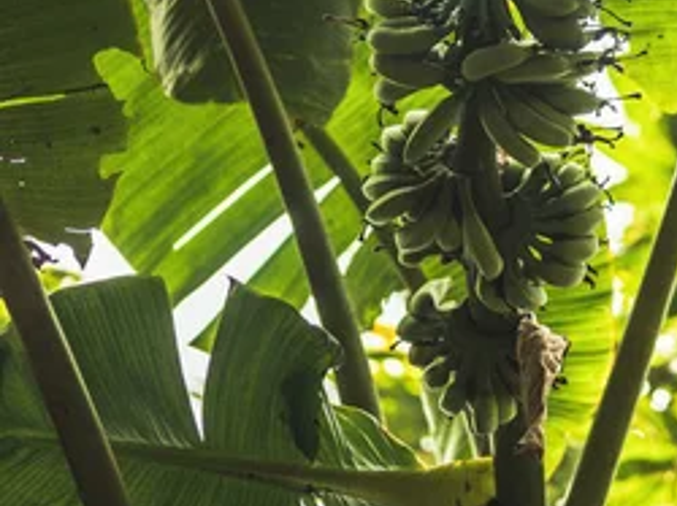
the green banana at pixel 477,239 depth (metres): 2.83
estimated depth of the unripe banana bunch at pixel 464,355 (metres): 2.92
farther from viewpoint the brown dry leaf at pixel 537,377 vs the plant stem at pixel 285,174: plant stem
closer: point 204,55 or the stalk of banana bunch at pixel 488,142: stalk of banana bunch at pixel 488,142
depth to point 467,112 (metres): 2.85
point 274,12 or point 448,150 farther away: point 274,12
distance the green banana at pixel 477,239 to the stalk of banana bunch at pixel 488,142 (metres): 0.12
